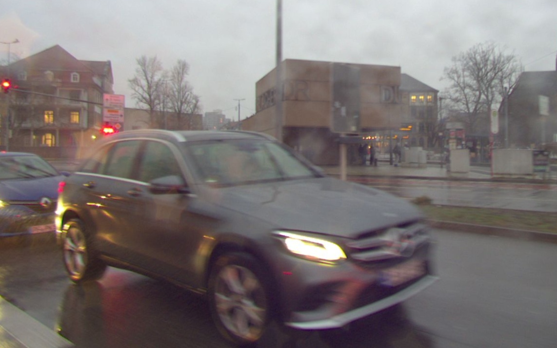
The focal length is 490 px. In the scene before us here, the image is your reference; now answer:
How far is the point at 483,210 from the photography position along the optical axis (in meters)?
10.5

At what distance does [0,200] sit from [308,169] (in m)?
5.22

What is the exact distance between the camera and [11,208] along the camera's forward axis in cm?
789

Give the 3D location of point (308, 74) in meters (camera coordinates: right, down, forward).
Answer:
(2.18, -6.96, 34.65)

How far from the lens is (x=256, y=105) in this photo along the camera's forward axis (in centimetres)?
4612

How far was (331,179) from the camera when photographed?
492cm

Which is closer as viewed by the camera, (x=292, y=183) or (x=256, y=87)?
(x=292, y=183)

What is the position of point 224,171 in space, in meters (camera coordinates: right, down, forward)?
(-0.56, -0.03, 5.37)

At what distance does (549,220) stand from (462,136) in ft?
64.1

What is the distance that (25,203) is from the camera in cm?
815

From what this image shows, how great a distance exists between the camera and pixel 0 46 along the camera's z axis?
55.2 metres

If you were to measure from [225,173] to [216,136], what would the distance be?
21.2 inches

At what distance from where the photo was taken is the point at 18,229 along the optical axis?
26.2ft

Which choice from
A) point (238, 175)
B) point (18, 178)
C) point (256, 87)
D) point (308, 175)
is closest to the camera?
point (308, 175)

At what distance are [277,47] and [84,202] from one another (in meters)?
8.53

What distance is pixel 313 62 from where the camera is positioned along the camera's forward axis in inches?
1369

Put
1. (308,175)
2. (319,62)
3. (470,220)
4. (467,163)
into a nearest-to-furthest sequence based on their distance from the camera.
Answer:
(308,175) → (470,220) → (467,163) → (319,62)

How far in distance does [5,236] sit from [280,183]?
5.36m

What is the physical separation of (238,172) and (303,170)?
0.79m

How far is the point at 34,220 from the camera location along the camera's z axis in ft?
26.4

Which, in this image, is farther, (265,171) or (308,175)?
(265,171)

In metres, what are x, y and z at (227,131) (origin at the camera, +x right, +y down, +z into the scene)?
(-0.60, -0.50, 5.98)

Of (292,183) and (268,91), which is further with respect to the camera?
(268,91)
